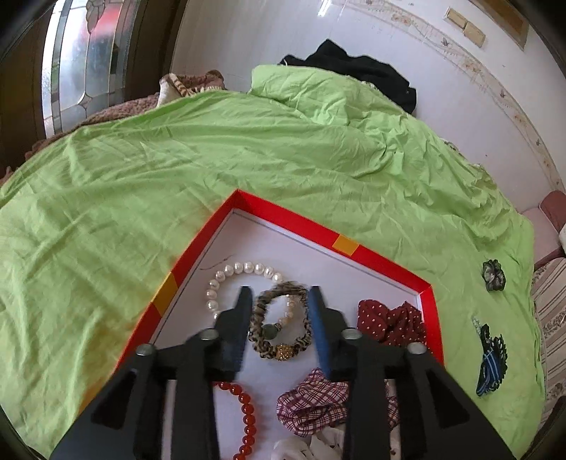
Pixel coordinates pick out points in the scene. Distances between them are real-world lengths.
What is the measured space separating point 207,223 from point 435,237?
42.7 cm

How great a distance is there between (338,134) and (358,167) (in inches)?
3.02

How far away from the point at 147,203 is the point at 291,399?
204 mm

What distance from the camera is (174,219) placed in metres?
0.186

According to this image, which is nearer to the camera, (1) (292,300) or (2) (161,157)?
(1) (292,300)

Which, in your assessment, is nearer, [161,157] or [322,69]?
[161,157]

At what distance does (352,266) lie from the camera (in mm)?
231

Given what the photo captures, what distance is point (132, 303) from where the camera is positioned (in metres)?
0.126

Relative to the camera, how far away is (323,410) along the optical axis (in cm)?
9.8

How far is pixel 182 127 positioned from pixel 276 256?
269mm

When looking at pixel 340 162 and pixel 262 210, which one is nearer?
pixel 262 210

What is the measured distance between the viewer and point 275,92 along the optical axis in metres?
0.446

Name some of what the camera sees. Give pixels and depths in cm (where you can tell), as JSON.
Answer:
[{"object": "green sheet", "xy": [212, 159], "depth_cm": 27.9}, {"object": "striped tie", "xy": [490, 361]}, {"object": "pearl bracelet", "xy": [234, 276]}, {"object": "dark scrunchie", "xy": [494, 274]}, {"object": "leopard band", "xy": [279, 318]}]

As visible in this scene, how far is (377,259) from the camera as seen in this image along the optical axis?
0.226 meters

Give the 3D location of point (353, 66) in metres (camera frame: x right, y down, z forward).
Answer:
(0.199, -0.471, 0.441)

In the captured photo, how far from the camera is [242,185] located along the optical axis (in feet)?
0.829

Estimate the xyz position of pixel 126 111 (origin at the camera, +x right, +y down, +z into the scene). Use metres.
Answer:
(-0.334, -0.269, 0.322)

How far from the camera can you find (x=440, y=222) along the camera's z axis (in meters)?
0.399
